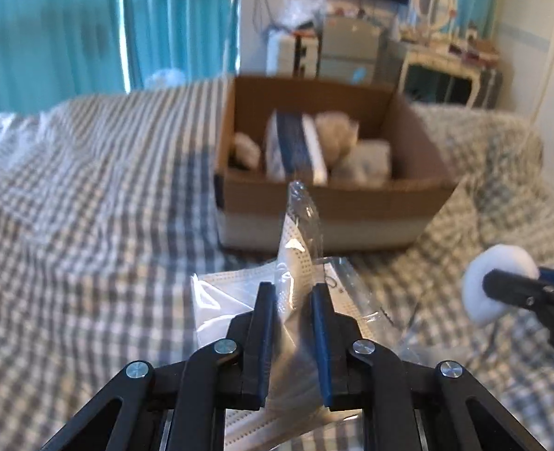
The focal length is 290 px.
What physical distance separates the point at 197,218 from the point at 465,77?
2318 mm

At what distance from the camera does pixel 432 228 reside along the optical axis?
12.20 inches

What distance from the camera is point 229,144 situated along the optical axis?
265mm

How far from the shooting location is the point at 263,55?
1890 millimetres

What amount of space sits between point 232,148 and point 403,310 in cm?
22.7

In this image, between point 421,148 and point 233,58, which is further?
point 233,58

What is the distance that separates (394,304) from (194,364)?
0.724 ft

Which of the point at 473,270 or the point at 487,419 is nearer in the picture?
the point at 487,419

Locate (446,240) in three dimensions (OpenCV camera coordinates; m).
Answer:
(0.195, 0.018, 0.292)

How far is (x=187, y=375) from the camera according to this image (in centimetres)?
6.5

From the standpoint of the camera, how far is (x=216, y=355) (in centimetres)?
7.4

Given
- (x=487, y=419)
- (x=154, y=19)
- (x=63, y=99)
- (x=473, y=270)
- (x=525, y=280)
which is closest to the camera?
(x=487, y=419)

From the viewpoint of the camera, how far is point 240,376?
0.232 ft

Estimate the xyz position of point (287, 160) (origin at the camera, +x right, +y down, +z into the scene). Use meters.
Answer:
(0.009, -0.056, 0.243)

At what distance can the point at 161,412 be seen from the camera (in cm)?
6.2

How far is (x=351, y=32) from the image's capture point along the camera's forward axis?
4.935 ft

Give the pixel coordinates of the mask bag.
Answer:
(294, 279)

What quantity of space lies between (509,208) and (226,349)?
0.41 m
